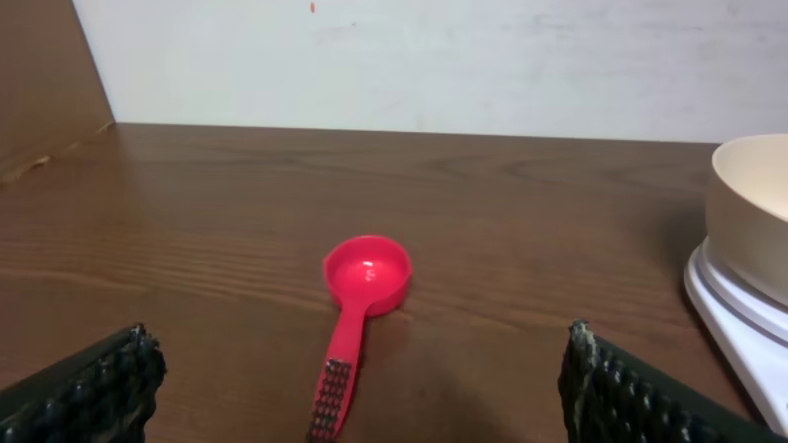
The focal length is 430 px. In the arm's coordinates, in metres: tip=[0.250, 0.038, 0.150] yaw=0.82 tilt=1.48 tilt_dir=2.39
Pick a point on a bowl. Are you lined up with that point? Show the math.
Bowl: pixel (732, 198)
Where the gripper would land, going straight down: below the picture
Gap right in the picture: about 0.220 m
Gap up in the picture: about 0.160 m
Picture right, in the arm's axes = (cos(yaw), sin(yaw)) = (cos(0.82), sin(0.82)) = (0.682, 0.731)
Picture up, in the arm's axes = (-sin(yaw), cos(yaw)) = (-0.731, 0.682)
Move = gap right * picture right + gap up * picture up = 0.220 * (0.682, 0.731) + 0.160 * (-0.731, 0.682) = (0.033, 0.270) m
New position = tip + move = (0.250, 0.038) + (0.033, 0.270) = (0.283, 0.308) m
Distance to move = sqrt(0.033^2 + 0.270^2) = 0.272 m
Lined up (within 0.02 m)? 0.272 >= 0.02, so no
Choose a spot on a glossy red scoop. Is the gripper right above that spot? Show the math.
Glossy red scoop: pixel (366, 264)
Where the gripper would land, going straight down: below the picture
Gap right in the picture: about -0.004 m
Gap up in the picture: about 0.208 m
Picture right, in the arm's axes = (cos(yaw), sin(yaw)) = (cos(0.82), sin(0.82)) = (0.682, 0.731)
Picture up, in the arm's axes = (-sin(yaw), cos(yaw)) = (-0.731, 0.682)
Move = gap right * picture right + gap up * picture up = -0.004 * (0.682, 0.731) + 0.208 * (-0.731, 0.682) = (-0.155, 0.139) m
New position = tip + move = (0.250, 0.038) + (-0.155, 0.139) = (0.095, 0.177) m
Distance to move = sqrt((-0.155)^2 + 0.139^2) = 0.208 m
Lined up (within 0.02 m)? 0.208 >= 0.02, so no
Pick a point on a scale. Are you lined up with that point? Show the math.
Scale: pixel (744, 318)
Where the gripper would land, going straight down: below the picture
Gap right in the picture: about 0.236 m
Gap up in the picture: about 0.131 m
Picture right, in the arm's axes = (cos(yaw), sin(yaw)) = (cos(0.82), sin(0.82)) = (0.682, 0.731)
Picture up, in the arm's axes = (-sin(yaw), cos(yaw)) = (-0.731, 0.682)
Move = gap right * picture right + gap up * picture up = 0.236 * (0.682, 0.731) + 0.131 * (-0.731, 0.682) = (0.065, 0.262) m
New position = tip + move = (0.250, 0.038) + (0.065, 0.262) = (0.315, 0.300) m
Distance to move = sqrt(0.065^2 + 0.262^2) = 0.270 m
Lined up (within 0.02 m)? 0.270 >= 0.02, so no
